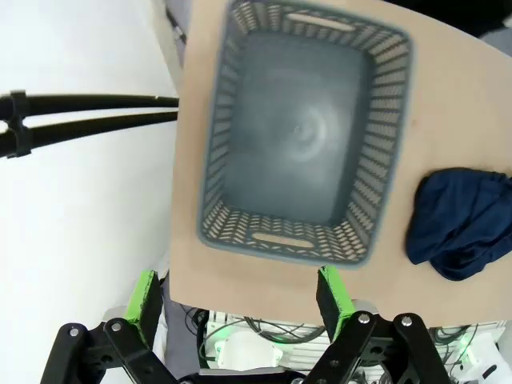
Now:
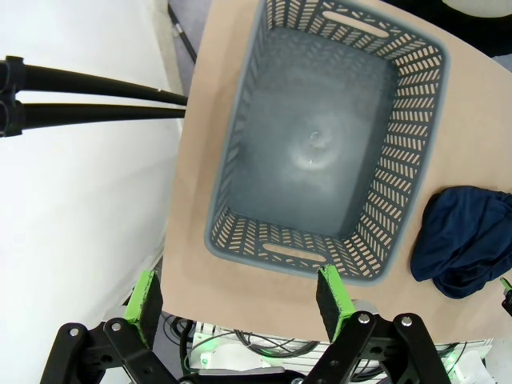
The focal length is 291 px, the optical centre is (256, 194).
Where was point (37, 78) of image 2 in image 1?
[39, 105]
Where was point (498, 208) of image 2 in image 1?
[492, 189]
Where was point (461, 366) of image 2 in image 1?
[473, 350]
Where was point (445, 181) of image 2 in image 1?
[433, 164]
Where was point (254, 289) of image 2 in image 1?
[254, 276]
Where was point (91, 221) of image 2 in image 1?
[105, 222]
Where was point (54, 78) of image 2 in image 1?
[54, 103]
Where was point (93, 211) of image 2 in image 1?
[106, 213]
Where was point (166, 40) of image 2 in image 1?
[167, 43]
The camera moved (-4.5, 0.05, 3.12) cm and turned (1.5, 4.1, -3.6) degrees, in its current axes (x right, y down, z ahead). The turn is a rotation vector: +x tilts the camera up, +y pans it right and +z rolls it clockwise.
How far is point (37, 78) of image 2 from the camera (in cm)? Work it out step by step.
Match in image 1: (39, 105)
Lens distortion: too large to triangulate
Estimated depth ≈ 18.8 cm
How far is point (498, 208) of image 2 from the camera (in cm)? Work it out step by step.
Match in image 1: (492, 189)
Lens distortion: too large to triangulate
Estimated depth ≈ 38.9 cm
